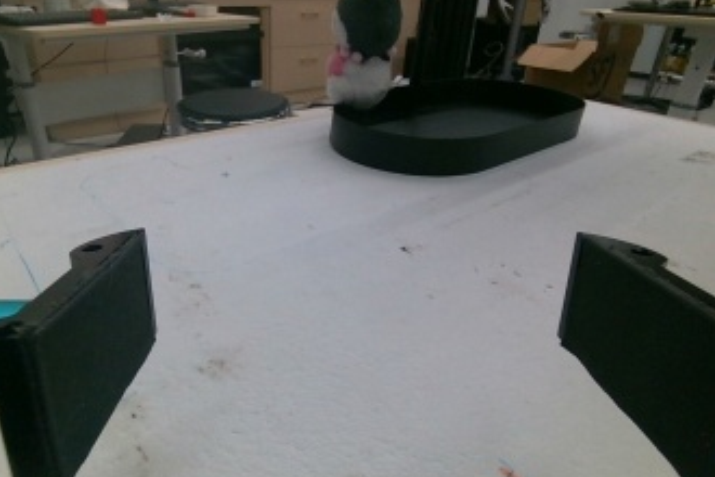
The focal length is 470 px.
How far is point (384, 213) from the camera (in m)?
0.303
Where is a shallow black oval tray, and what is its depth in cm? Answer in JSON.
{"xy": [449, 126], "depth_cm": 48.3}
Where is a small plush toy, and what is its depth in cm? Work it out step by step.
Position in the image: (369, 9)
Endpoints: (337, 35), (395, 41)
Span in the image = √((395 − 337)² + (41 − 35)²) = 58 px
Real span ≈ 4.8 cm
Depth = focal length × real span / span in the image = 470 × 4.8 / 58 = 38.9 cm
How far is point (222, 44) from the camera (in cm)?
259.5
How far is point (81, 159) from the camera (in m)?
0.372
